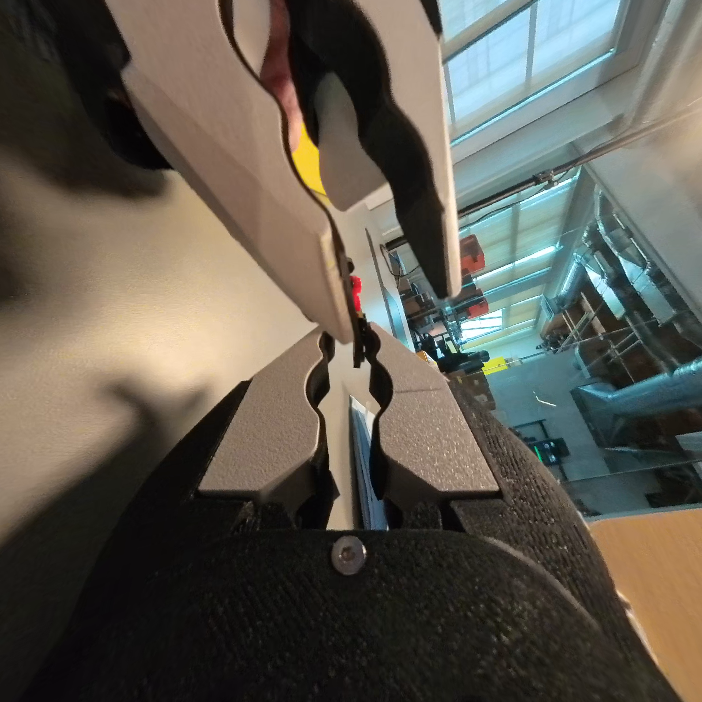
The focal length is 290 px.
- Give me the depth of point (x=457, y=607). I need it in inches. Leave out the unit.
= 1.7
- Give me the depth of point (x=526, y=246). I need it in inches. Leave out the unit.
= 191.9
- Give me the depth of point (x=273, y=300). I need it in inches. Leave out the unit.
= 8.2
- Give me the depth of point (x=341, y=474). I need it in inches. Leave out the unit.
= 8.4
